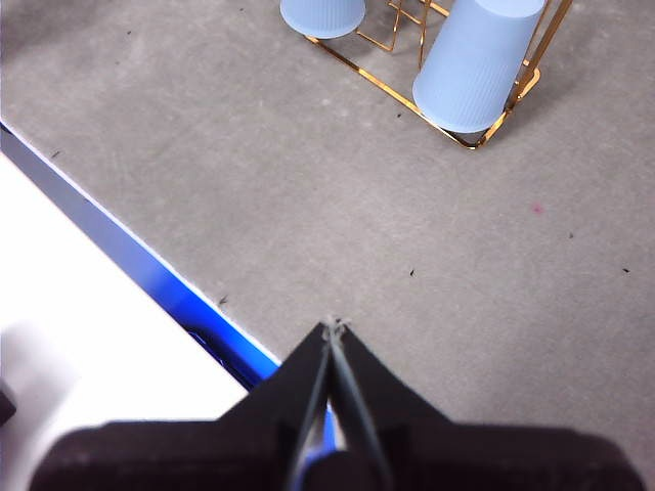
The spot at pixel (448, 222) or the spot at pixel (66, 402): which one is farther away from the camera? the spot at pixel (448, 222)
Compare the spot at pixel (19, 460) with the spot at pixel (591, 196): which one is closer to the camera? the spot at pixel (19, 460)
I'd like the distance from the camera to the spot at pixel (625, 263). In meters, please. 0.400 m
